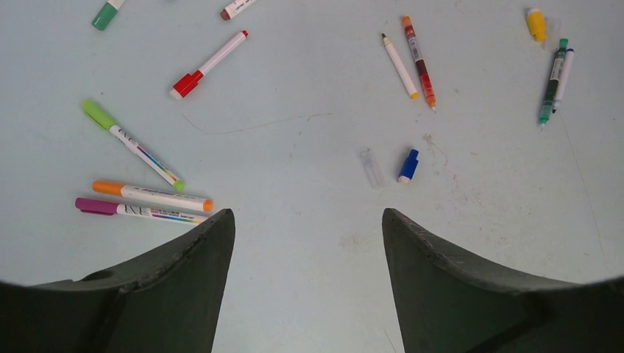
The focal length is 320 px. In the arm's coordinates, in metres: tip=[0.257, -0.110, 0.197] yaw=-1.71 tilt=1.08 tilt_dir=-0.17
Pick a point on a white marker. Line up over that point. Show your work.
White marker: at (406, 79)
Spot straight below the gripper: (302, 228)
Offset right in the picture ≈ 0.120 m
Offset up in the picture ≈ 0.170 m
Picture right, in the arm's axes = (cos(yaw), sin(yaw)) = (cos(-1.71), sin(-1.71)) = (-0.139, -0.990)
Picture up, in the arm's axes = (-sin(yaw), cos(yaw)) = (0.990, -0.139)
Move = offset right × picture right + offset up × picture up = 0.120 × (-0.139, -0.990) + 0.170 × (0.990, -0.139) = (0.152, -0.142) m
Goal = tip + move = (0.257, -0.110) + (0.152, -0.142) = (0.409, -0.252) m
Distance to move = √(0.152² + (-0.142)²) = 0.208 m
Lined up before the move (within 0.02 m)? 0.208 ≥ 0.02, so no
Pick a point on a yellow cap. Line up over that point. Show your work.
Yellow cap: at (536, 22)
Spot straight below the gripper: (302, 228)
Offset right in the picture ≈ 0.284 m
Offset up in the picture ≈ 0.248 m
Picture right, in the arm's axes = (cos(yaw), sin(yaw)) = (cos(-1.71), sin(-1.71)) = (-0.139, -0.990)
Picture up, in the arm's axes = (-sin(yaw), cos(yaw)) = (0.990, -0.139)
Move = offset right × picture right + offset up × picture up = 0.284 × (-0.139, -0.990) + 0.248 × (0.990, -0.139) = (0.206, -0.316) m
Goal = tip + move = (0.257, -0.110) + (0.206, -0.316) = (0.463, -0.426) m
Distance to move = √(0.206² + (-0.316)²) = 0.377 m
Lined up before the move (within 0.02 m)? 0.377 ≥ 0.02, so no
